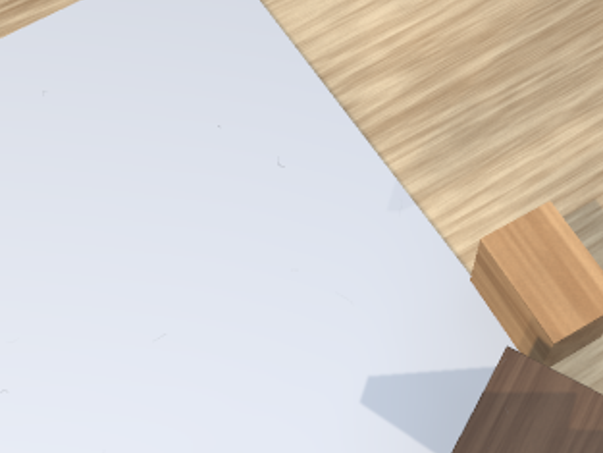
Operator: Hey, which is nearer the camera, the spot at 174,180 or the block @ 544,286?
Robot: block @ 544,286
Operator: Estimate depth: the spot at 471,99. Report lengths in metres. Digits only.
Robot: 0.297
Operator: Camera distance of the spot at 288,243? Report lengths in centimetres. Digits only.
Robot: 27.5
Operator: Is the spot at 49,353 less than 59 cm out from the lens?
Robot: Yes
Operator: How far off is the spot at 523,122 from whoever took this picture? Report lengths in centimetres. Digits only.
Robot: 29.1
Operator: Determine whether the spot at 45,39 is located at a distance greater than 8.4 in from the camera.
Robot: Yes
